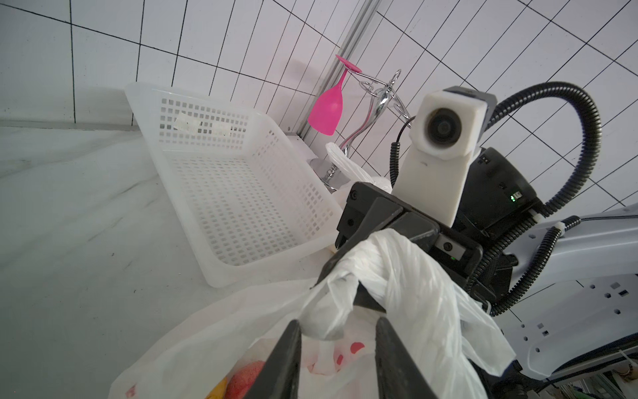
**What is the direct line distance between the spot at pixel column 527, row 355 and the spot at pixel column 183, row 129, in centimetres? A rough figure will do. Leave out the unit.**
68

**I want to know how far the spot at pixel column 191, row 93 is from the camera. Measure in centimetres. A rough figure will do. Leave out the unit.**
40

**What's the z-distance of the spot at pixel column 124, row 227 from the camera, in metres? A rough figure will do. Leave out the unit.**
0.30

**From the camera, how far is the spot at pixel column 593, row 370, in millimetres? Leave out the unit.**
566

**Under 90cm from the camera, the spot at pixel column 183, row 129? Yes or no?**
yes

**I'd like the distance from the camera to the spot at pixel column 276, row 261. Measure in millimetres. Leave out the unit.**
275

